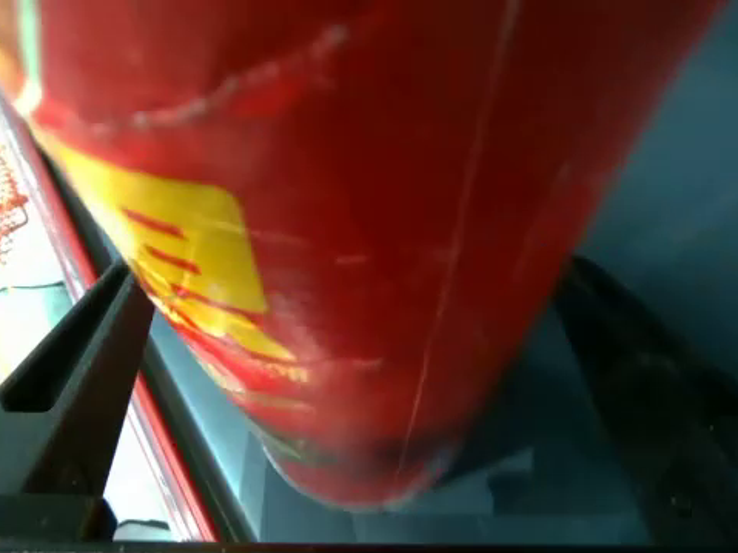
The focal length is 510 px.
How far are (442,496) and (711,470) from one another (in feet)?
0.311

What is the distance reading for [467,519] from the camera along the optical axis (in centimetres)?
15.5

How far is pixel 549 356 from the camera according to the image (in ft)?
0.591

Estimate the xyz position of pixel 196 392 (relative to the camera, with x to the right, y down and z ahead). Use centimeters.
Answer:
(-6.2, 4.1, 17.6)

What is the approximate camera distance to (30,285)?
1.214m

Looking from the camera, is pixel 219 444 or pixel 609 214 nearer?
pixel 219 444

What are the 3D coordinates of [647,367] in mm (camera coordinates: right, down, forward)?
(46, 15, 89)

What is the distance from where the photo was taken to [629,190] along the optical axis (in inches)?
8.79

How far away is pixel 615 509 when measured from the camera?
0.157 metres

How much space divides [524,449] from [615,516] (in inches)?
1.18

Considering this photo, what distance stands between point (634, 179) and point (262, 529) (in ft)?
0.661

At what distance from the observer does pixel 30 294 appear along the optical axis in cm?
120.6

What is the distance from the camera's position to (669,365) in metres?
0.088

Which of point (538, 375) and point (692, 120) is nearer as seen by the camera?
point (538, 375)

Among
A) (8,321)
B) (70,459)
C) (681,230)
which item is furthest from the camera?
(8,321)

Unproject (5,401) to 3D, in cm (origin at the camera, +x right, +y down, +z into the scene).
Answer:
(-5.5, 1.9, 7.1)

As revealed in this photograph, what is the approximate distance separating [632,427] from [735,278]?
5.65 inches

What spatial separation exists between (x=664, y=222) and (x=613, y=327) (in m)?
0.143

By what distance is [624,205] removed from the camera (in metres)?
0.220

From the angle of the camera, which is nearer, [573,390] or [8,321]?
[573,390]

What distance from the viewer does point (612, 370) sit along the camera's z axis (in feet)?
0.323

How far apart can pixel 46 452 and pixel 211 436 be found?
10.8 cm

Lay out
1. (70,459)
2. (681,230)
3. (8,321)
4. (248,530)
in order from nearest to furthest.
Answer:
(70,459)
(248,530)
(681,230)
(8,321)
